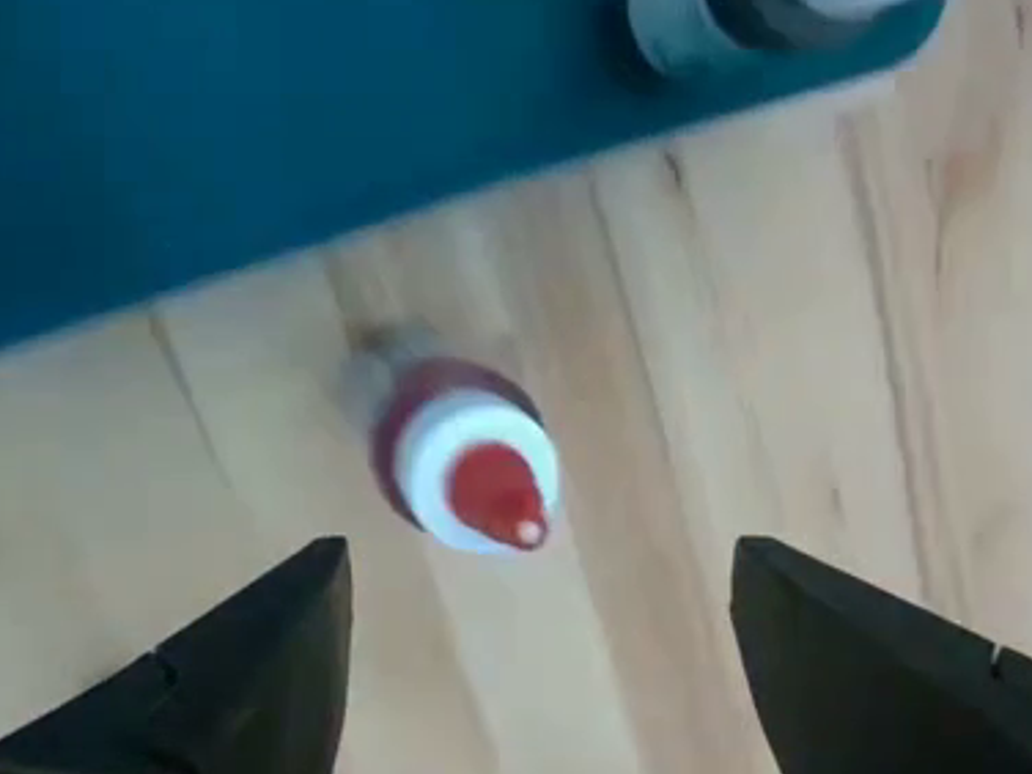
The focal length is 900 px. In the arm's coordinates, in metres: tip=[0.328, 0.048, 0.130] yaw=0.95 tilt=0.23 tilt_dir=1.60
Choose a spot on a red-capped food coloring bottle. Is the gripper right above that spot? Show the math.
Red-capped food coloring bottle: pixel (467, 467)
Going straight down, the gripper lands at: (475, 469)
Gap right in the image ≈ -0.001 m
Gap up in the image ≈ 0.001 m
Image right, in the arm's axes = (cos(yaw), sin(yaw)) = (cos(0.95), sin(0.95)) = (0.582, 0.813)
Image up, in the arm's axes = (-sin(yaw), cos(yaw)) = (-0.813, 0.582)
Move = gap right × image right + gap up × image up = -0.001 × (0.582, 0.813) + 0.001 × (-0.813, 0.582) = (-0.001, 0.000) m
Target = tip + move = (0.328, 0.048) + (-0.001, 0.000) = (0.327, 0.048) m
Distance to move = √((-0.001)² + 0.000²) = 0.001 m
Lined up (within 0.02 m)? 0.001 < 0.02, so yes
